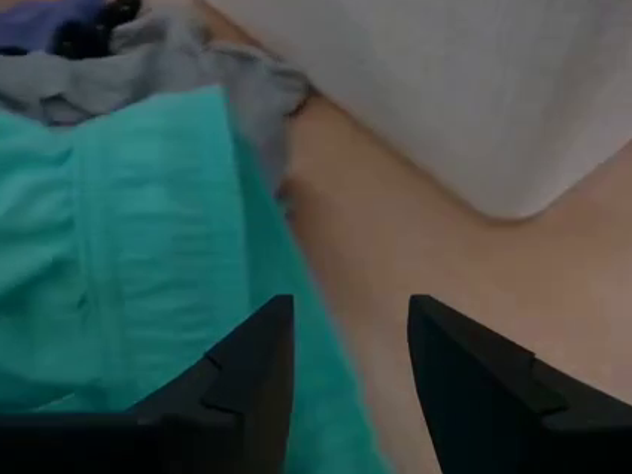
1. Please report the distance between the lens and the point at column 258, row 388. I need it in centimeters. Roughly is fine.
7
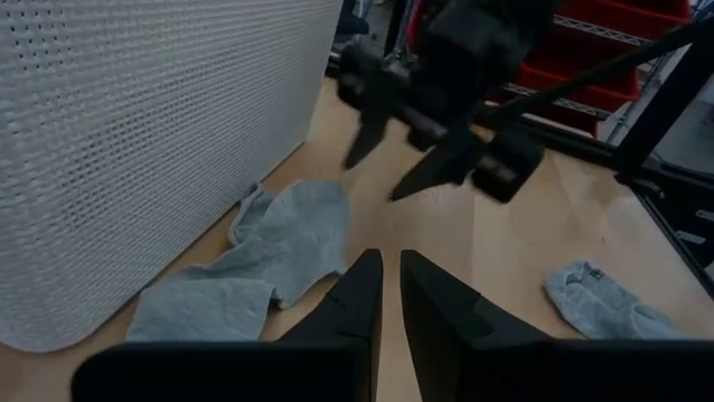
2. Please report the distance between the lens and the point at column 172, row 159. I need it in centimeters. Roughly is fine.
20
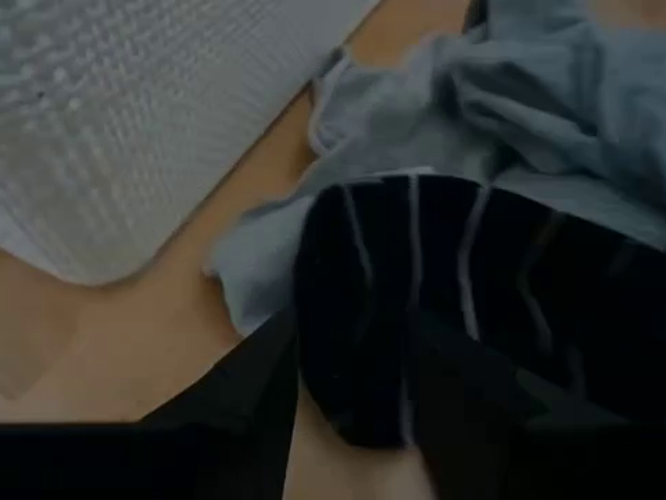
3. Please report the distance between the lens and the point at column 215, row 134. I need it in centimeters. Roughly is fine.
16
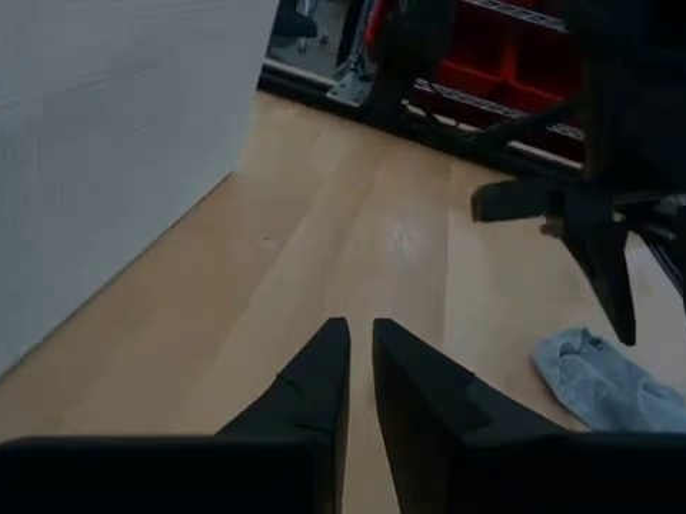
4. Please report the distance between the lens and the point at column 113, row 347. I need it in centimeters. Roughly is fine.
23
